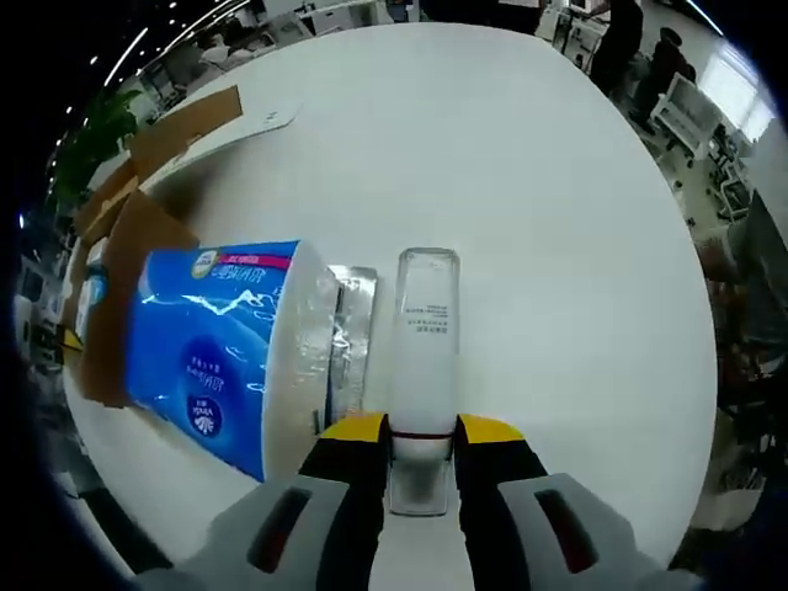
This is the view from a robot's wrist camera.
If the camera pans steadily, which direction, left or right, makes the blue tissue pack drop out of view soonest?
Right
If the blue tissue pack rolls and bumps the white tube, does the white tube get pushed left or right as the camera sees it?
Right
